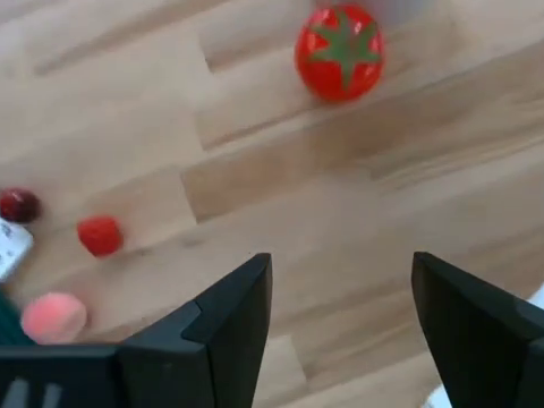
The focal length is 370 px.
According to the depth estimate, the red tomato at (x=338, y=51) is 196 millimetres from the camera.
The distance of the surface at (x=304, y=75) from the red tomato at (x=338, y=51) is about 24 millimetres.
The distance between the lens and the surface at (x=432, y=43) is 236 millimetres.
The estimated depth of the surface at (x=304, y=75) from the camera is 212 millimetres.
